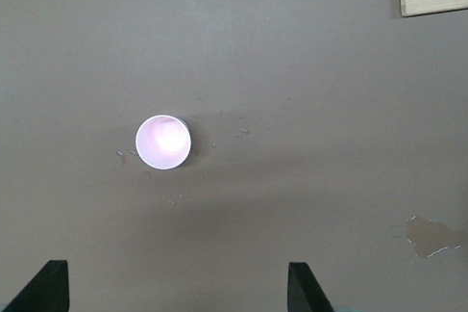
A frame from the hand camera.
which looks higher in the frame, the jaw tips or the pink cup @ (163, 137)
The pink cup @ (163, 137) is higher in the frame.
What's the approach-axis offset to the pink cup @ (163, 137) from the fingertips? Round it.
Roughly 42 cm ahead of the tips.
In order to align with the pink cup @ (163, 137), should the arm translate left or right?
Left, no doubt.
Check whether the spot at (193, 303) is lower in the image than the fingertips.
Yes.
